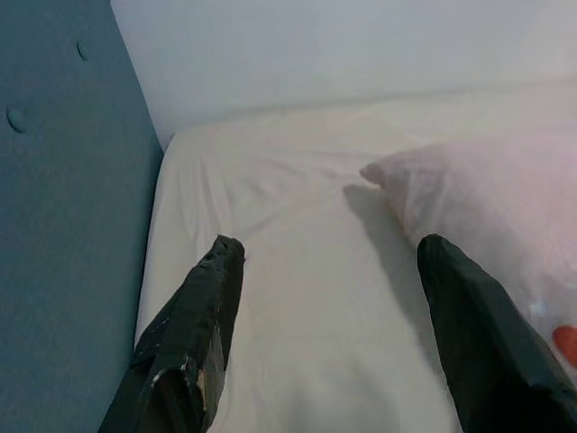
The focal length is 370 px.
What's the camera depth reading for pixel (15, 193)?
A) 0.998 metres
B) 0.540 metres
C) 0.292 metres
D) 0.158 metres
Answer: C
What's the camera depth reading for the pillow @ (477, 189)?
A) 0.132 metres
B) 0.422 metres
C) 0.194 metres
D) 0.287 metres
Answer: B
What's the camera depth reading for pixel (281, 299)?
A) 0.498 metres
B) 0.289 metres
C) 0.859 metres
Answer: A
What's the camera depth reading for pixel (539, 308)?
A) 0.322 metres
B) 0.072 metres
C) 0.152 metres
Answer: A
